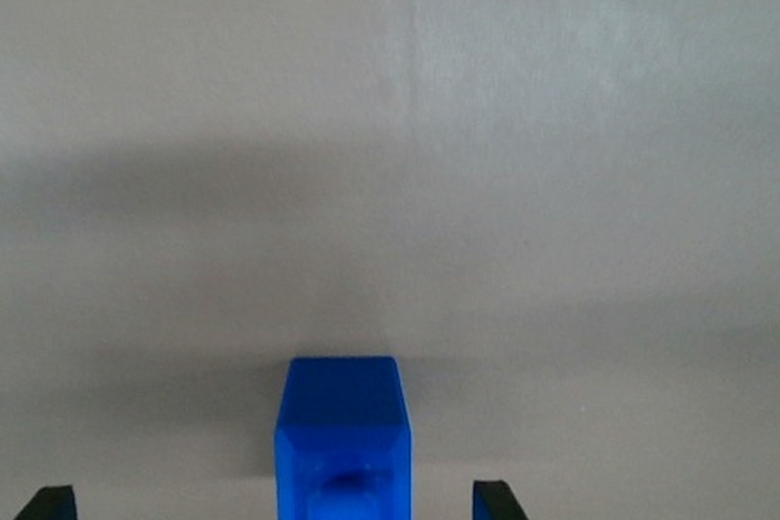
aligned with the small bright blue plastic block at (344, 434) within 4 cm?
Yes
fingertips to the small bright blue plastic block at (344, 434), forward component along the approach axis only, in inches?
2.6
